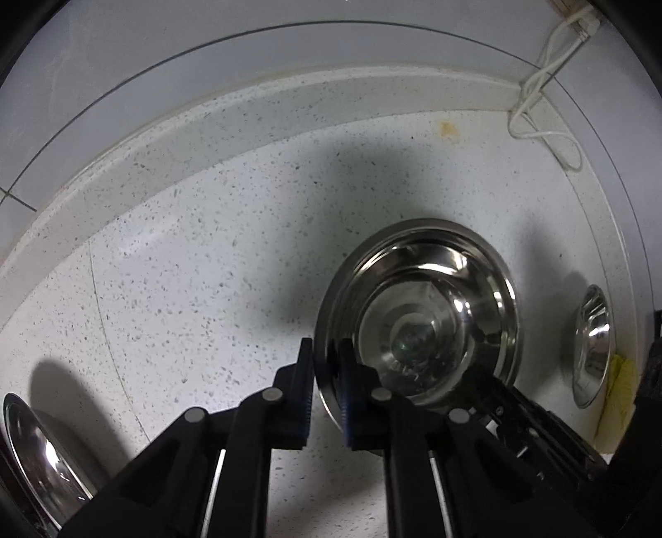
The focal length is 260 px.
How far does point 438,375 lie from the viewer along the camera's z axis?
14.6 centimetres

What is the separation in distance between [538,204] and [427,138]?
0.155 metres

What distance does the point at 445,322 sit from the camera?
150 millimetres

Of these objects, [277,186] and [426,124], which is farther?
[426,124]

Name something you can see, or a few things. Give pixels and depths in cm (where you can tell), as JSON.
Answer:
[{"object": "yellow cloth", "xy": [621, 397]}, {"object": "speckled countertop", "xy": [186, 257], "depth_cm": 14.2}]

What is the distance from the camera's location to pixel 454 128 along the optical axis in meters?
0.199

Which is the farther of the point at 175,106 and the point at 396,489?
the point at 175,106

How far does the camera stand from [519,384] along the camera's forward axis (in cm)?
16.3

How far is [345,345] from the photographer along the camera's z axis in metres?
0.114

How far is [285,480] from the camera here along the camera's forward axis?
12.4cm

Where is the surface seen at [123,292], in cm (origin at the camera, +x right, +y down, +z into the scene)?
(-13.8, 0.9, 13.0)

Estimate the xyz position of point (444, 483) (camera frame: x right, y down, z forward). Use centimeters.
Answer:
(3.3, 5.7, 4.8)

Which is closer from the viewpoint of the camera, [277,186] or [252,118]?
[252,118]

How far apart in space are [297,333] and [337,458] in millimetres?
86

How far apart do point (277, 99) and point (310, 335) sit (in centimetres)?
14.5

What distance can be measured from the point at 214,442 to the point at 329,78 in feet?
0.635

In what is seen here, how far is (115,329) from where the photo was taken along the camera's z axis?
125 millimetres

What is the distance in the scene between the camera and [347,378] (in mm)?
89
